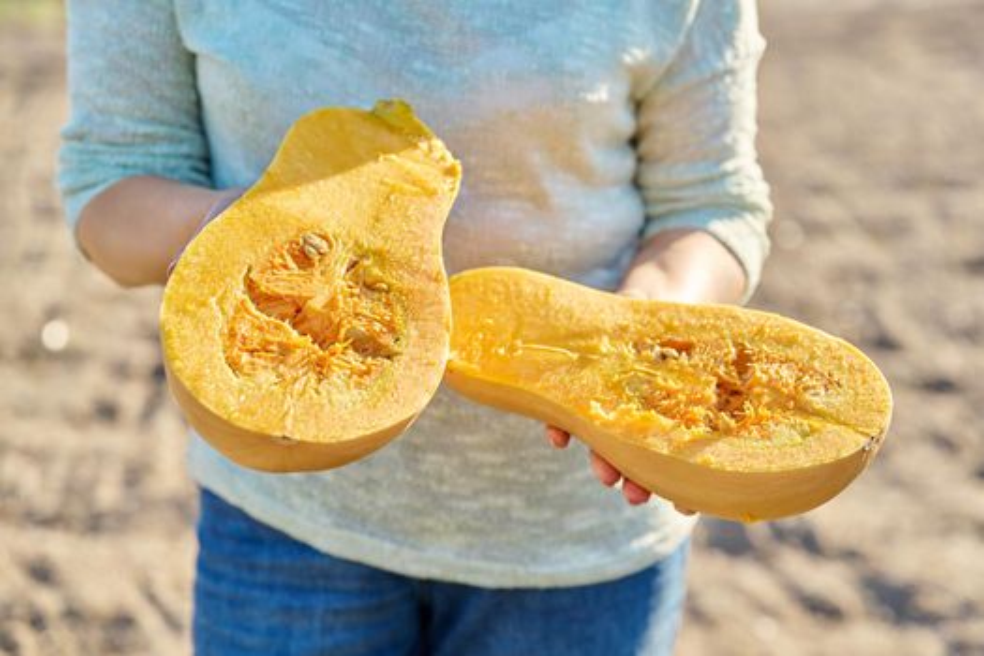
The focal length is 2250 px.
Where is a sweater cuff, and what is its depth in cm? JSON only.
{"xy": [726, 233], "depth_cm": 166.2}
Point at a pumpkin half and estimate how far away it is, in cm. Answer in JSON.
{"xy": [673, 388], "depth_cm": 150.9}
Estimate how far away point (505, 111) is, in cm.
156.8
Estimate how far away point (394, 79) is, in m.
1.56
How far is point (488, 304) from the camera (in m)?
1.53
